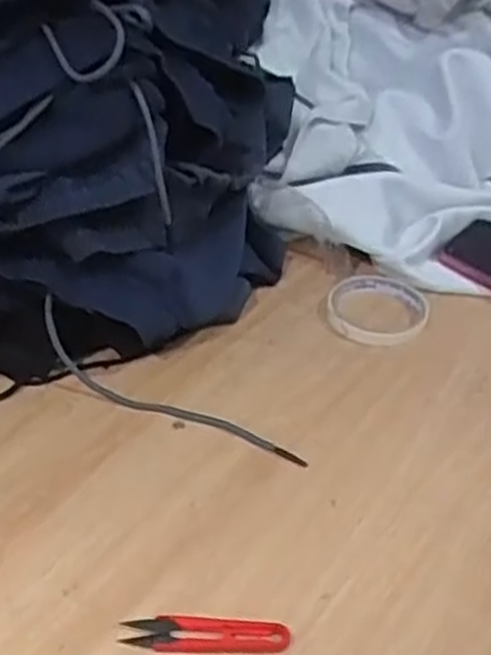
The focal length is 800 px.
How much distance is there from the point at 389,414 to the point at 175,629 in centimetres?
26.5

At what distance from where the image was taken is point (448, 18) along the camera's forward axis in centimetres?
95.5

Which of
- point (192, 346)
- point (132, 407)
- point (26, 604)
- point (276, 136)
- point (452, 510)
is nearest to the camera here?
point (26, 604)

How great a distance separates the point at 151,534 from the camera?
0.530 meters

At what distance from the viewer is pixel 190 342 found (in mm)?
709

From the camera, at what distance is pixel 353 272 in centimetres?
80.1

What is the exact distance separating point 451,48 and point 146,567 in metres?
0.677

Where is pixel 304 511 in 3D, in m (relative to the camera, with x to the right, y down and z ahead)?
(0.042, 0.131, 0.561)

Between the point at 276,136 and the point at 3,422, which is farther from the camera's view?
the point at 276,136

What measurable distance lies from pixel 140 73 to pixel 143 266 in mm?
137

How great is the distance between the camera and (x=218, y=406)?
639mm

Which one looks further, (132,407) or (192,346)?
(192,346)

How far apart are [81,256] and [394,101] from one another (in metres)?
0.444

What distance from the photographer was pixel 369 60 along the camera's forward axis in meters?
0.947

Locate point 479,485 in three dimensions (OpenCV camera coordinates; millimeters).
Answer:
(168, 116, 593)

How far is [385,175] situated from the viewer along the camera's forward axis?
836mm

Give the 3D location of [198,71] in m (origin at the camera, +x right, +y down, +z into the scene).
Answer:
(-0.040, -0.197, 0.674)

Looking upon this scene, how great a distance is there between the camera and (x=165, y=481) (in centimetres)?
57.2

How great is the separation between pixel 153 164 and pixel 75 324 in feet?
0.480

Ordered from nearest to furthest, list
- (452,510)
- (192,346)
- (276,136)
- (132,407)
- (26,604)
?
1. (26,604)
2. (452,510)
3. (132,407)
4. (192,346)
5. (276,136)

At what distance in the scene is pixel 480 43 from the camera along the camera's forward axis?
97.1 cm

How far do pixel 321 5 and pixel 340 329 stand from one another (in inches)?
17.30

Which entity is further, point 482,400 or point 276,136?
point 276,136
